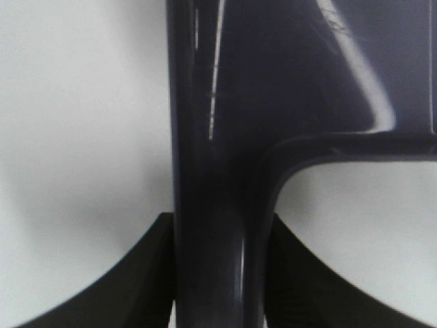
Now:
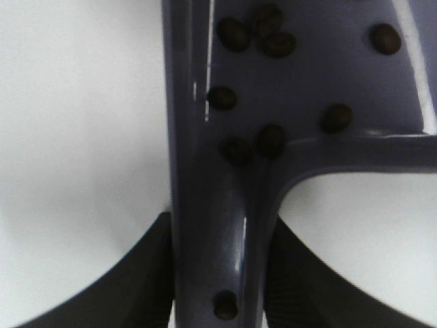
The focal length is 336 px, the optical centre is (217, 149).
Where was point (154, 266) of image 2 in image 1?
on the gripper
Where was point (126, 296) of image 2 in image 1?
on the gripper
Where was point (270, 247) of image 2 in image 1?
on the gripper
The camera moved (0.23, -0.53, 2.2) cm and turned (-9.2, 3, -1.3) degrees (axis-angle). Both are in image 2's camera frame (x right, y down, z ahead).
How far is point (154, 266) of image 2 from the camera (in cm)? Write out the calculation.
Match in image 1: it moves with the camera, so can't triangulate
Depth ≈ 8.3 cm
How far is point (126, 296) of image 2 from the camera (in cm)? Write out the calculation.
Match in image 1: it moves with the camera, so can't triangulate
Depth ≈ 7.0 cm
